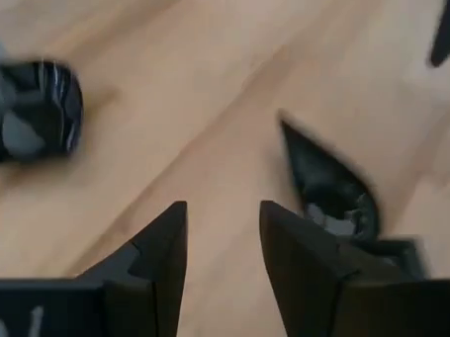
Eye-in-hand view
> Are my fingertips within 0.06 m of the teardrop plate at (327, 183)?
no
